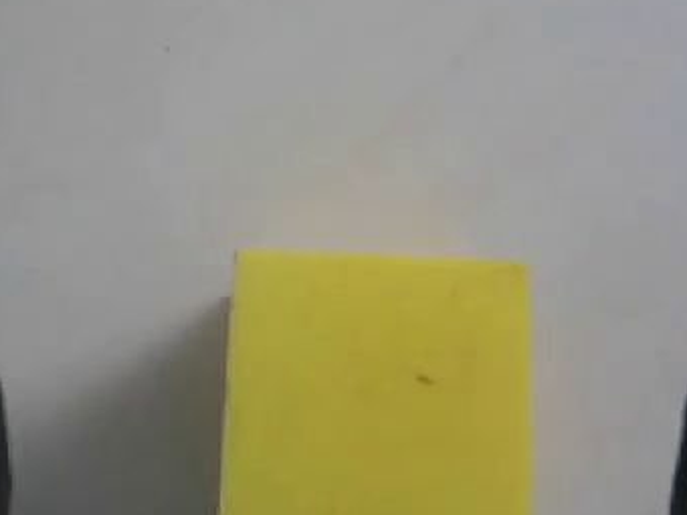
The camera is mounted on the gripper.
pixel <597, 439> depth from viewpoint (cm):
25.5
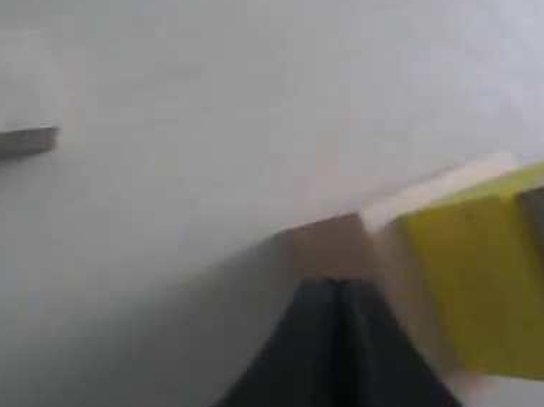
pixel <135, 72> depth from viewpoint (cm):
32.2
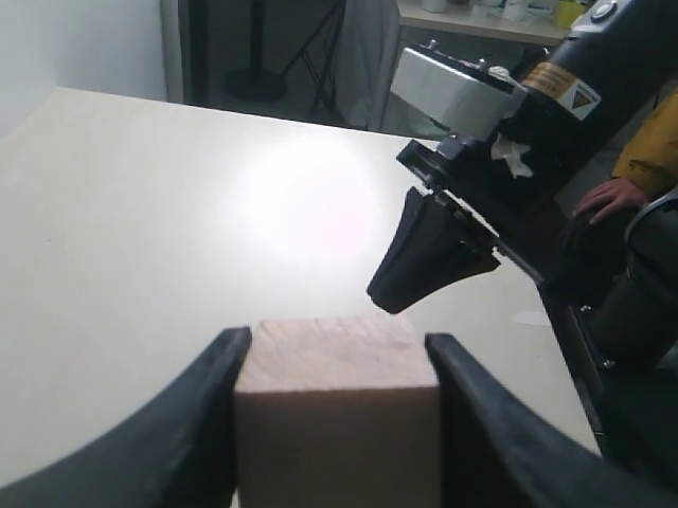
pixel <106, 26> depth from viewpoint (cm):
100.4
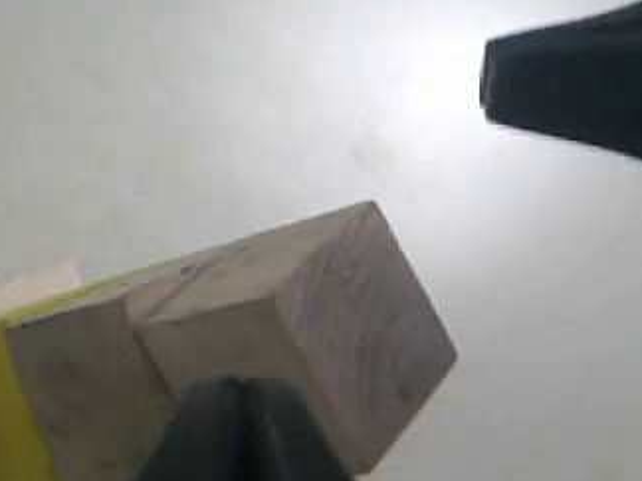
pixel <597, 448> depth from viewpoint (cm):
67.8
